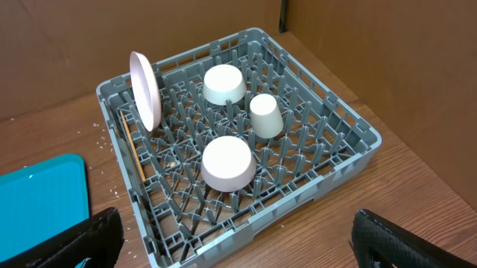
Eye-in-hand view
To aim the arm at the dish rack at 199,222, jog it 7.9 cm to the left and 30.5 cm down.
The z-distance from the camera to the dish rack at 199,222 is 49.9 cm.
